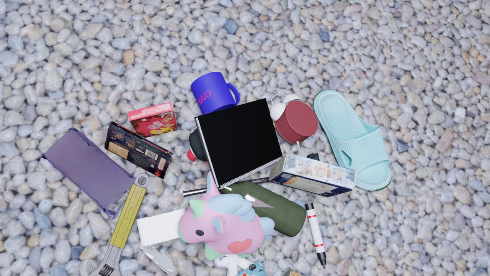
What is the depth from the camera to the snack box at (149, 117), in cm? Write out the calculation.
Edge pixels: (132, 126), (175, 115)
Real span parallel to the image plane ≈ 9.4 cm
Span in pixels = √((175 − 132)² + (126 − 115)²) = 44 px
Focal length ≈ 350 px
Distance = focal length × real span / span in pixels = 350 × 9.4 / 44 = 74.8 cm
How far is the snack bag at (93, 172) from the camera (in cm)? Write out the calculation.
Edge pixels: (45, 151), (116, 215)
Real span parallel to the image plane ≈ 20.2 cm
Span in pixels = √((116 − 45)² + (215 − 151)²) = 96 px
Distance = focal length × real span / span in pixels = 350 × 20.2 / 96 = 73.6 cm
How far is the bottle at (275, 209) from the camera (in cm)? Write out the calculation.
Edge pixels: (219, 190), (300, 230)
Real span parallel to the image plane ≈ 19.5 cm
Span in pixels = √((300 − 219)² + (230 − 190)²) = 90 px
Distance = focal length × real span / span in pixels = 350 × 19.5 / 90 = 75.8 cm
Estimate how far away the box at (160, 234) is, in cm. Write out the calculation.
Edge pixels: (167, 212), (167, 273)
Real span parallel to the image plane ≈ 12.2 cm
Span in pixels = 273 − 212 = 61 px
Distance = focal length × real span / span in pixels = 350 × 12.2 / 61 = 70.0 cm
